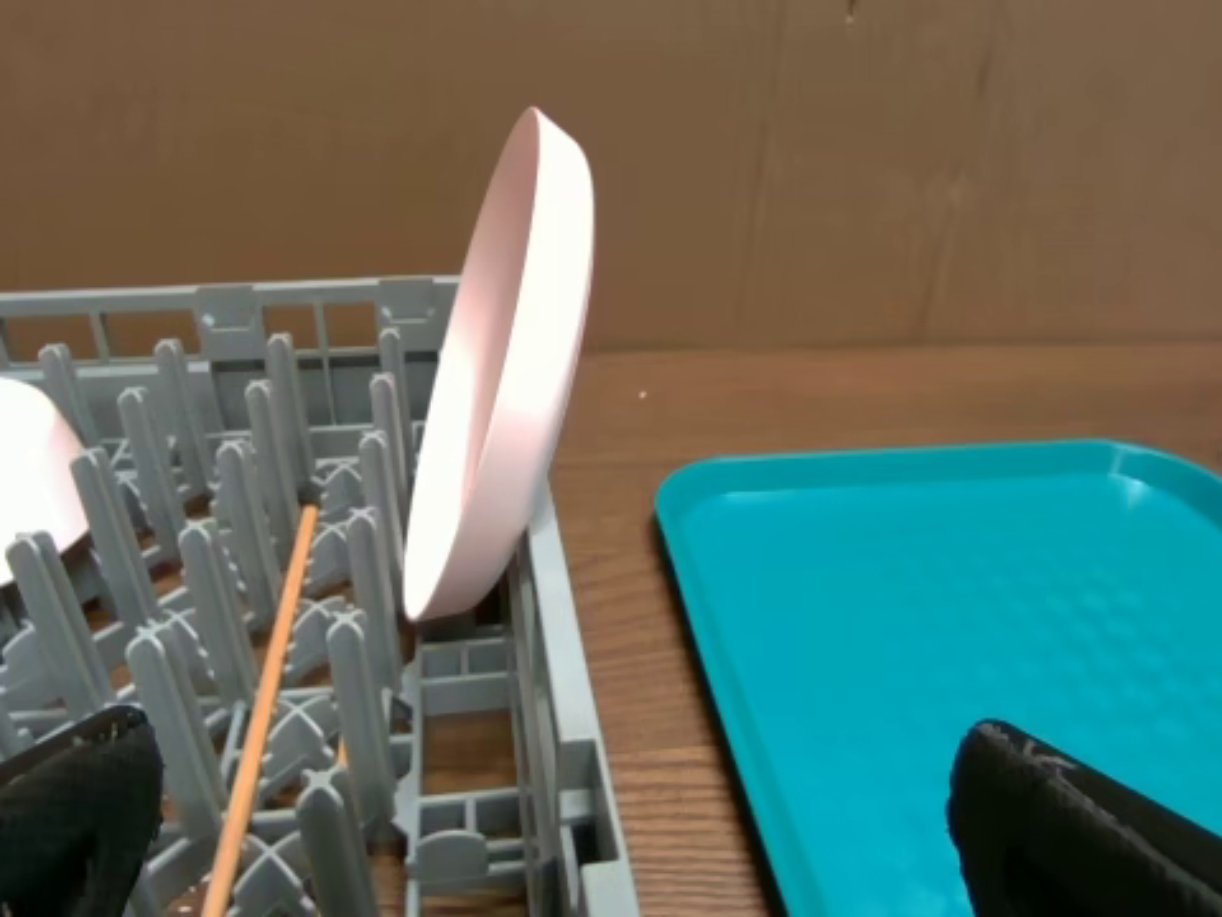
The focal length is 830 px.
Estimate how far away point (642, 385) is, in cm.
56.1
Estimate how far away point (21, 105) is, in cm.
51.8
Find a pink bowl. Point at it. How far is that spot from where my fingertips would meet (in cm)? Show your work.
Where the fingertips would meet: at (551, 752), depth ≈ 9.5 cm
Pink bowl: at (510, 355), depth ≈ 21.3 cm
Ahead = object depth − fingertip depth = 21.3 − 9.5 = 11.8 cm
Right of the fingertips ≈ -1.2 cm
Down from the fingertips ≈ -6.0 cm
Distance = √(ahead² + right² + down²) = √(11.8² + (-1.2)² + (-6.0)²) = 13.3 cm
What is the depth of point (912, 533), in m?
0.412
